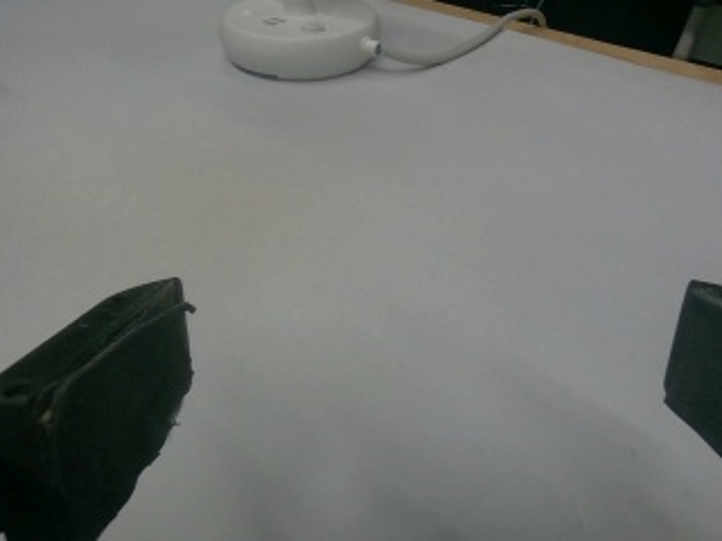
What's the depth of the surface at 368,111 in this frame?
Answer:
31.0 centimeters
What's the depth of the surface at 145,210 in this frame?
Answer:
23.3 centimeters
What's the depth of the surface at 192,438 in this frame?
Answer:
15.0 centimeters
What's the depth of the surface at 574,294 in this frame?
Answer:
19.5 centimeters
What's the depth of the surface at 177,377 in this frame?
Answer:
8.3 centimeters
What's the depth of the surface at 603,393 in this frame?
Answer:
16.2 centimeters
